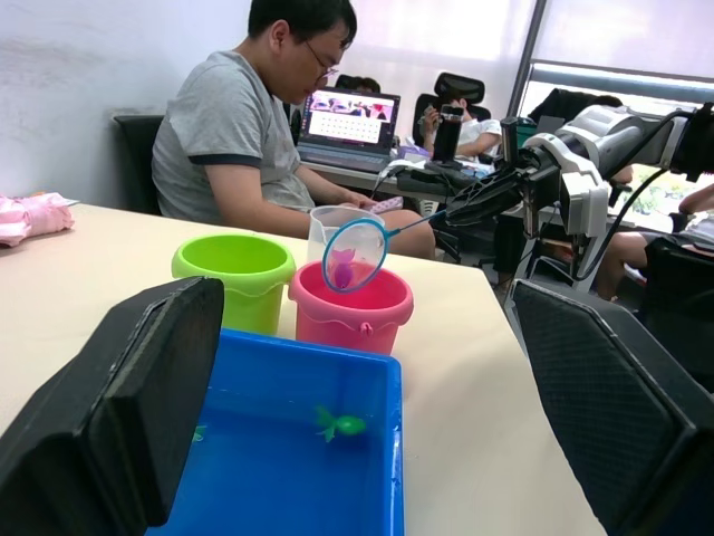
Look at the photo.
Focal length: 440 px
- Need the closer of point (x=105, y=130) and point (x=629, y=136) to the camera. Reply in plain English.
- Going with point (x=629, y=136).
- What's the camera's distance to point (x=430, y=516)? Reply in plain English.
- It's 29 cm away.
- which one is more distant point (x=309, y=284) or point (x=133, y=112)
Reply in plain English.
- Point (x=133, y=112) is further away.
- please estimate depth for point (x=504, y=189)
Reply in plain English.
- About 40 cm from the camera.
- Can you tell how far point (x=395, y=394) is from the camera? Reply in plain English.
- 29 cm or so.
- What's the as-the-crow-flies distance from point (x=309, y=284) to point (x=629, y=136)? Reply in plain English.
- approx 34 cm
